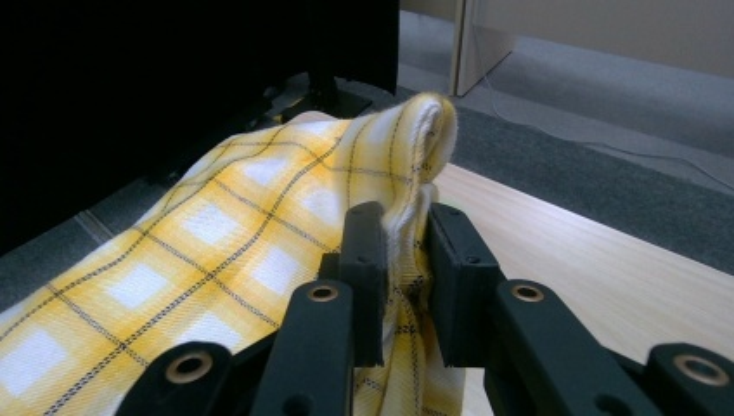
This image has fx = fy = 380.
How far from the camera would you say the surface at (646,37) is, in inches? about 47.6 inches
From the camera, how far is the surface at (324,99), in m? about 1.660 meters
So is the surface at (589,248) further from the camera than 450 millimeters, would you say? no
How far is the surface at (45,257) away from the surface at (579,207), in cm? about 175.8 centimeters
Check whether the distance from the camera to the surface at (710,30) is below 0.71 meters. no
